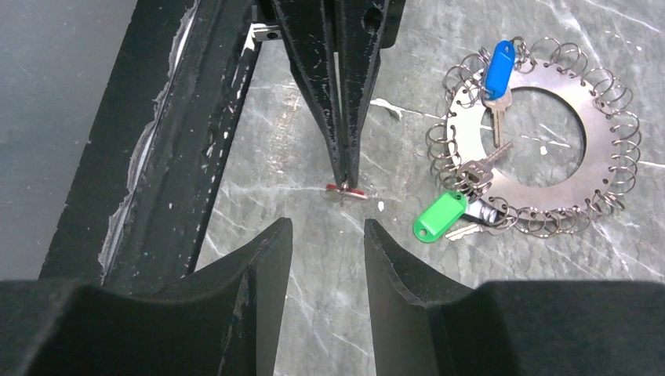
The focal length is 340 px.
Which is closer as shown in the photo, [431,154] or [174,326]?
[174,326]

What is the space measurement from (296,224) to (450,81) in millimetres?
178

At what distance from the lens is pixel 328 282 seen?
0.27m

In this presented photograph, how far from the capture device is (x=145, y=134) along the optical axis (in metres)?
0.28

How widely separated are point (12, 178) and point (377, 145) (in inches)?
12.15

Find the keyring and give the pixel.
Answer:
[608,164]

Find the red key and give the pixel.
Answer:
(346,190)

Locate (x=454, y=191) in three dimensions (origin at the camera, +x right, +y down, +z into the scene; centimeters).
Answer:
(9.1, 0.4, 26.7)

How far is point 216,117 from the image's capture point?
11.41 inches

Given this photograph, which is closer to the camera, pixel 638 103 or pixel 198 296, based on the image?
pixel 198 296

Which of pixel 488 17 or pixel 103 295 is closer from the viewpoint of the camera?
pixel 103 295

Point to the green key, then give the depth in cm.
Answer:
(439, 215), 26.7 cm

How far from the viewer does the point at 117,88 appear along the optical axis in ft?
0.96

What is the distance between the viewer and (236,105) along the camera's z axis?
29.2cm

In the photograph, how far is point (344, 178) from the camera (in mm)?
170

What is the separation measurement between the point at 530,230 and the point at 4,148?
444 mm

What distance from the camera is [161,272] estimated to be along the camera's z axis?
0.27 meters

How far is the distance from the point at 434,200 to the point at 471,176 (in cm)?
3.5

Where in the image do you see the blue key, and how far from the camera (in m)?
(496, 66), 0.271 m

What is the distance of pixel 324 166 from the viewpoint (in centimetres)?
28.2

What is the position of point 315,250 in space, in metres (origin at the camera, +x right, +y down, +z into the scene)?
(-0.018, 0.051, 0.272)
